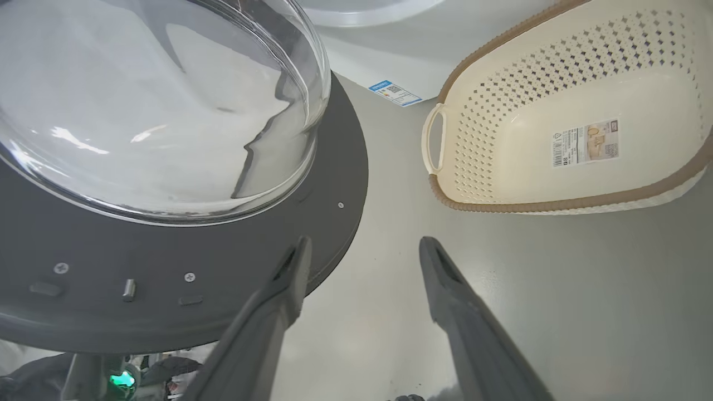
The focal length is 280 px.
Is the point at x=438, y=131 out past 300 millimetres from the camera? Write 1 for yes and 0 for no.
1
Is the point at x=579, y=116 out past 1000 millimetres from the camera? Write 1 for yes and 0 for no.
0
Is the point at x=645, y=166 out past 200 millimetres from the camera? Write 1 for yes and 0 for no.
1
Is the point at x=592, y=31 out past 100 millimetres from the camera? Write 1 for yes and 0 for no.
1
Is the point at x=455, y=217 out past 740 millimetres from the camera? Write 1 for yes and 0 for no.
0
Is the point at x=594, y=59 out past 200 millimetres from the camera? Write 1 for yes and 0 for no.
1
